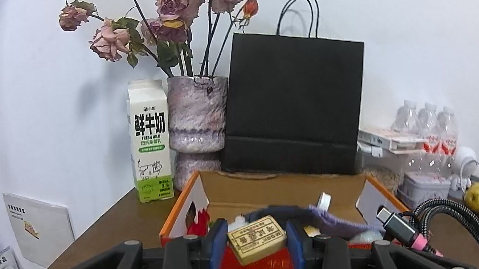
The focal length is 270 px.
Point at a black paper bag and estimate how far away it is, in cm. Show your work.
Pixel: (294, 96)
Edges: (227, 100), (359, 110)
Apparent span = √((359 − 227)² + (110 − 100)²) = 132 px
Physical span ≈ 24.8 cm
Distance = focal length × physical span ÷ apparent span = 270 × 24.8 ÷ 132 = 50.7 cm
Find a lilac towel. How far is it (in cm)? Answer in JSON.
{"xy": [330, 225], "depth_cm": 32.6}
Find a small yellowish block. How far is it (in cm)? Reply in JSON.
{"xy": [260, 238], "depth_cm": 13.5}
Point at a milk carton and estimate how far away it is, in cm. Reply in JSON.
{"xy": [147, 106], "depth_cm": 45.6}
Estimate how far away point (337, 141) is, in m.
0.50
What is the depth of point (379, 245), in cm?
9.5
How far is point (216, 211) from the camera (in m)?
0.48
